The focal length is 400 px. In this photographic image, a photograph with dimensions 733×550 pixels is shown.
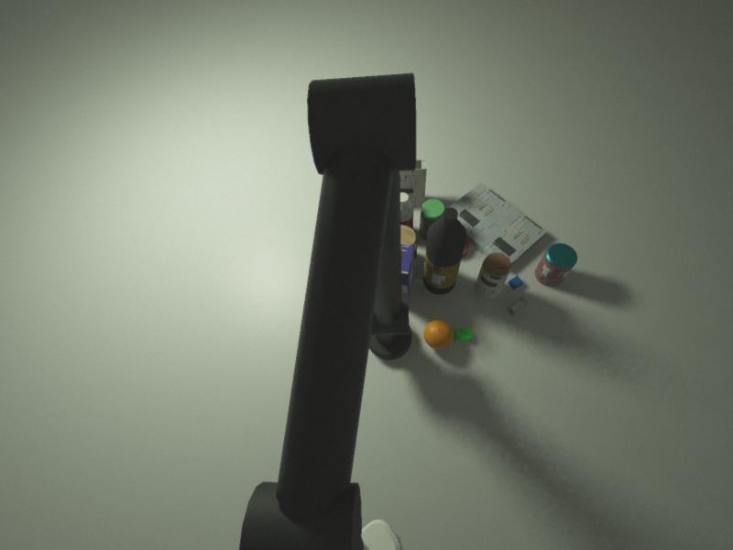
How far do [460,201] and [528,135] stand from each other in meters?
0.378

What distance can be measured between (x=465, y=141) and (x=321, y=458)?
1225mm

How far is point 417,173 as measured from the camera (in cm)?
111.5

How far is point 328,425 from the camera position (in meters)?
0.353

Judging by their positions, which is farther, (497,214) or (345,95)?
(497,214)

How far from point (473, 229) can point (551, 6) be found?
3.855ft

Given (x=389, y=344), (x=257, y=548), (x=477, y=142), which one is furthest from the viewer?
(x=477, y=142)

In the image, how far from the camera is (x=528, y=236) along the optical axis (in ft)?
3.706

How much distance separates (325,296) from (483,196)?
96.4 cm

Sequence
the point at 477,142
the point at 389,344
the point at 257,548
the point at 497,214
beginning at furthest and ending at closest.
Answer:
1. the point at 477,142
2. the point at 497,214
3. the point at 389,344
4. the point at 257,548

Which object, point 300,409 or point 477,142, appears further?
point 477,142

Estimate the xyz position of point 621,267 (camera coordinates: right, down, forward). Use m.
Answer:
(0.690, -0.021, 1.094)

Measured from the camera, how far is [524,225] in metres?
1.147

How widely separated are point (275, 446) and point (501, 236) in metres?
0.808

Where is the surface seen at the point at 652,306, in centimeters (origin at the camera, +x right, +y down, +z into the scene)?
(73.3, 8.1, 103.6)

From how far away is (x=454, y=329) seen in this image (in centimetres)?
103.3

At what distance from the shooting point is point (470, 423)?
3.091 ft

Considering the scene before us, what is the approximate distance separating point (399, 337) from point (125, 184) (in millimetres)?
1098

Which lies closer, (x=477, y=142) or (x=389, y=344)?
(x=389, y=344)

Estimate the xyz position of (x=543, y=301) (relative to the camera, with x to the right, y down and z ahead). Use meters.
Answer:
(0.468, 0.069, 1.067)

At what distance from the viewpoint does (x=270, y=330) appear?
3.587ft

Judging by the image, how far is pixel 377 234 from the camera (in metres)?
0.373

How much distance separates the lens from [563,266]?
38.93 inches
